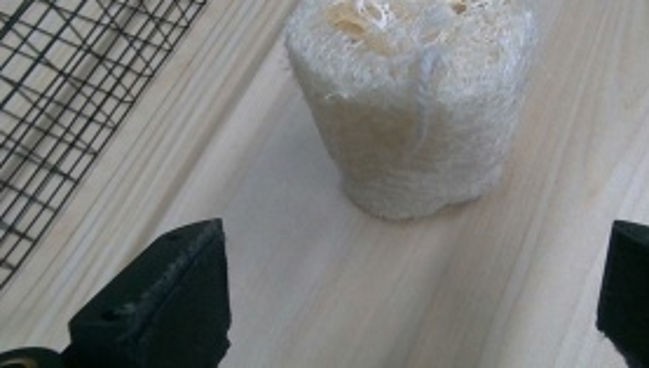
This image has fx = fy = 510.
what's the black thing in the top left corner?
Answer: a wire mesh grid
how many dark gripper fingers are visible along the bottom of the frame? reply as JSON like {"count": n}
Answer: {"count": 2}
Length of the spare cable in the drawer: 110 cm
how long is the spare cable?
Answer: The spare cable is 110 cm long.
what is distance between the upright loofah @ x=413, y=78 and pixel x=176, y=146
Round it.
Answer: They're about 13 cm apart.
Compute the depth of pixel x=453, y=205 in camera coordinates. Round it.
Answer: Depth: 18 cm.
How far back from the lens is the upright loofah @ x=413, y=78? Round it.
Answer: Its depth is about 11 cm.
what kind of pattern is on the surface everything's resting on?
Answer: light wood grain
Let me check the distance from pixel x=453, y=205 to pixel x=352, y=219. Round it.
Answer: Approximately 4 cm.
